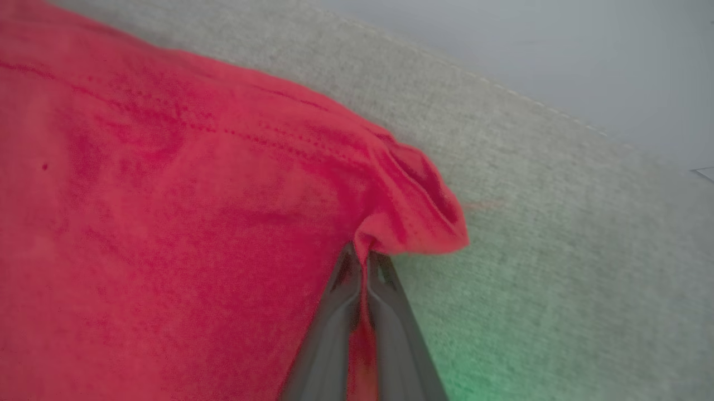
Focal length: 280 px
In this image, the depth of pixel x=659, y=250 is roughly 10.7 centimetres.
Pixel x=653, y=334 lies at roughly 10.1 centimetres from the camera.
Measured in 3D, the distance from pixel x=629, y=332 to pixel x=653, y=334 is 1.2 centimetres.
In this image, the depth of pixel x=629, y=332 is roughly 10.0 centimetres.
